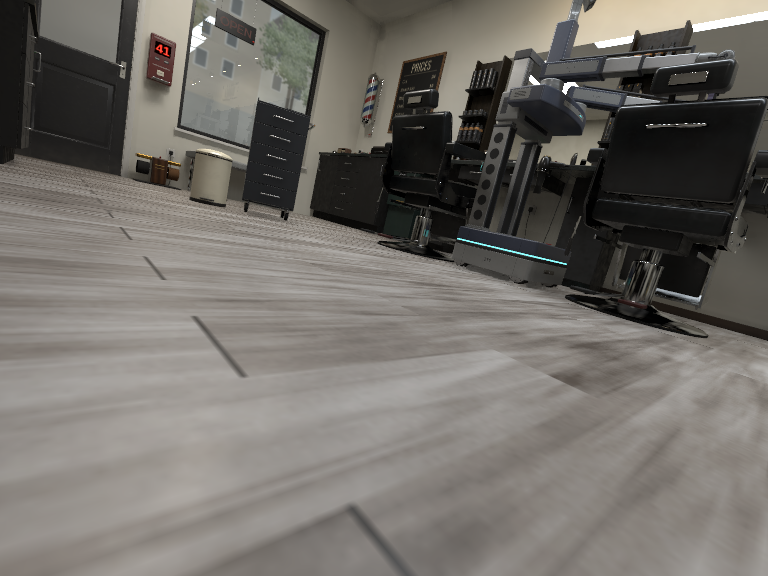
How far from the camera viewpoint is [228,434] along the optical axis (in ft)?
0.908

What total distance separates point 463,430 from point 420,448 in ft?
0.215

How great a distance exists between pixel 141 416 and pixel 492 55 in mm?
4555

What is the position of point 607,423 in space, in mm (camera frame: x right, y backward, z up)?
(276, -461, -167)

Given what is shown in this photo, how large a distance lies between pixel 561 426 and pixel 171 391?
15.77 inches

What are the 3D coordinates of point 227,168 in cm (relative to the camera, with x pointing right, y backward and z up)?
(-114.3, -272.8, 87.3)

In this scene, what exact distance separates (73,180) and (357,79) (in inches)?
161.93

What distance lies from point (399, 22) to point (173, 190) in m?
3.668

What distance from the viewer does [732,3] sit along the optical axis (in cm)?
250.1

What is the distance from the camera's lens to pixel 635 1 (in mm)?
2923

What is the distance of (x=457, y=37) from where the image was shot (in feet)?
13.802

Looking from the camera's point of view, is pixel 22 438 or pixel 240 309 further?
pixel 240 309

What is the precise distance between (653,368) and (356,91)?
5.413 m

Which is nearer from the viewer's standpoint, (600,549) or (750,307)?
(600,549)

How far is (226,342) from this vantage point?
1.431 feet

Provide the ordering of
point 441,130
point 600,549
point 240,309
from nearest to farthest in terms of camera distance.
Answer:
point 600,549
point 240,309
point 441,130

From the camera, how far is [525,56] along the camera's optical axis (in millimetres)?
2210

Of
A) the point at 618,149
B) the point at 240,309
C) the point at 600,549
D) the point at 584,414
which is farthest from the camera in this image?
the point at 618,149

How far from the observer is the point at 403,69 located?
4.795 metres

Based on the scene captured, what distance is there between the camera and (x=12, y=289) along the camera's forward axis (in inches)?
17.47

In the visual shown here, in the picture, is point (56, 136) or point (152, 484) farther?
point (56, 136)

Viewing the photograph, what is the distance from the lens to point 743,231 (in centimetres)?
177.6

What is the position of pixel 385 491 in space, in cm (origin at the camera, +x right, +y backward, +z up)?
(0.1, -25.6, -14.0)
